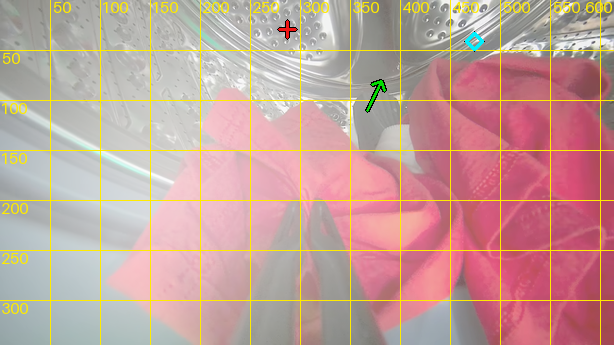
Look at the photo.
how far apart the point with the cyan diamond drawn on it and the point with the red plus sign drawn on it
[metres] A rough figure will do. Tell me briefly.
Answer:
Best guess: 0.24 metres.
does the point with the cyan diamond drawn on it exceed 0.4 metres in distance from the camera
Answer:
no
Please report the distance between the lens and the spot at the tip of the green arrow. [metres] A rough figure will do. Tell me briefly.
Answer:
Around 0.34 metres.
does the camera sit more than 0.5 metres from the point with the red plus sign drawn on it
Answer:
no
